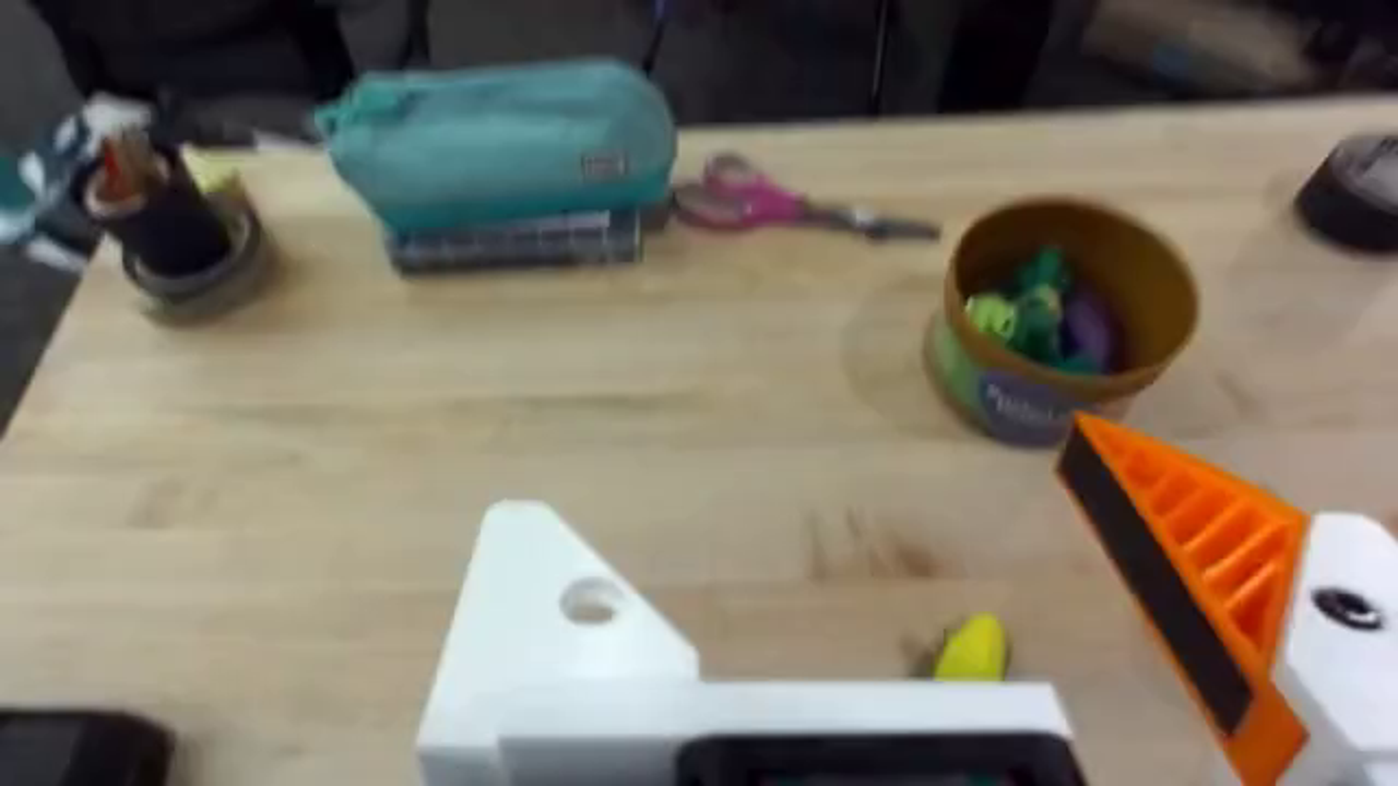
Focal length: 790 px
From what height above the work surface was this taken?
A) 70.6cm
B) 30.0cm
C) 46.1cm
C
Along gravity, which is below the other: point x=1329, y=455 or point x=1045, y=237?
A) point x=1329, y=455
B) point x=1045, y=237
A
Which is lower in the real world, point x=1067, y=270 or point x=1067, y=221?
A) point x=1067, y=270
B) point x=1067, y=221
A
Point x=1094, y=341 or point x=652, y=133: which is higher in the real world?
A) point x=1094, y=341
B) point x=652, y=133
B
